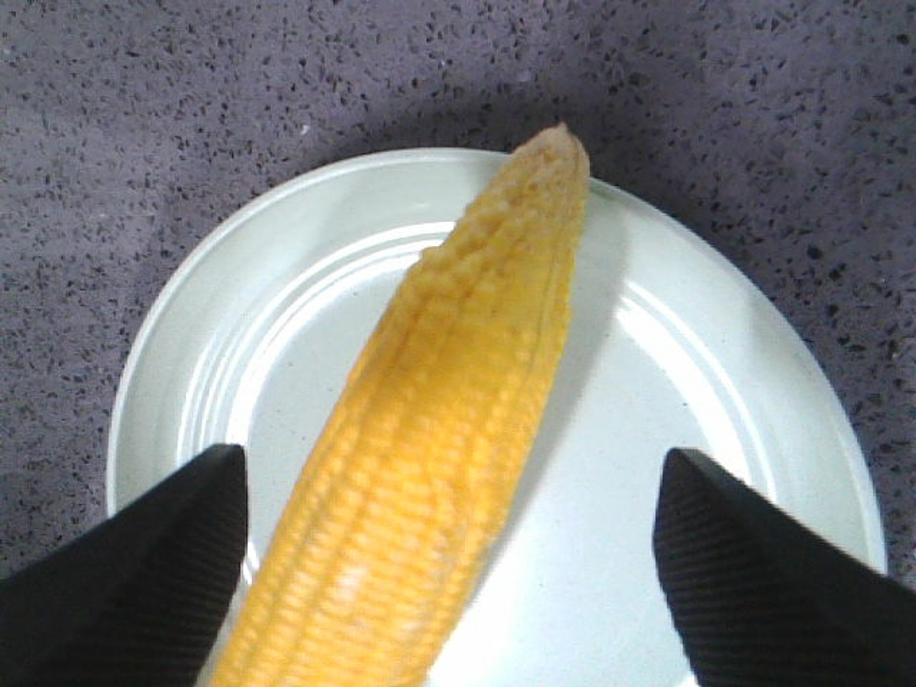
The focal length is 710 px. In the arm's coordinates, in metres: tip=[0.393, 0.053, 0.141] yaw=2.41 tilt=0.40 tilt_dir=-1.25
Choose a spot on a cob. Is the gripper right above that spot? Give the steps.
Cob: pixel (392, 518)
Where the gripper would land: (474, 480)
Gap right in the picture ≈ -0.014 m
Gap up in the picture ≈ -0.008 m
Picture right, in the arm's axes = (cos(yaw), sin(yaw)) = (cos(2.41), sin(2.41)) = (-0.744, 0.668)
Picture up, in the arm's axes = (-sin(yaw), cos(yaw)) = (-0.668, -0.744)
Move = gap right × picture right + gap up × picture up = -0.014 × (-0.744, 0.668) + (-0.008) × (-0.668, -0.744) = (0.016, -0.003) m
Target = tip + move = (0.393, 0.053) + (0.016, -0.003) = (0.409, 0.050) m
Distance to move = √(0.016² + (-0.003)²) = 0.016 m
Lined up (within 0.02 m)? 0.016 < 0.02, so yes
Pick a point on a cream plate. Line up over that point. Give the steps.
Cream plate: pixel (681, 358)
Where the gripper would land: (474, 480)
Gap right in the picture ≈ 0.033 m
Gap up in the picture ≈ 0.014 m
Picture right, in the arm's axes = (cos(yaw), sin(yaw)) = (cos(2.41), sin(2.41)) = (-0.744, 0.668)
Picture up, in the arm's axes = (-sin(yaw), cos(yaw)) = (-0.668, -0.744)
Move = gap right × picture right + gap up × picture up = 0.033 × (-0.744, 0.668) + 0.014 × (-0.668, -0.744) = (-0.034, 0.012) m
Target = tip + move = (0.393, 0.053) + (-0.034, 0.012) = (0.359, 0.065) m
Distance to move = √((-0.034)² + 0.012²) = 0.036 m
Lined up already (within 0.02 m)? 0.036 ≥ 0.02, so no
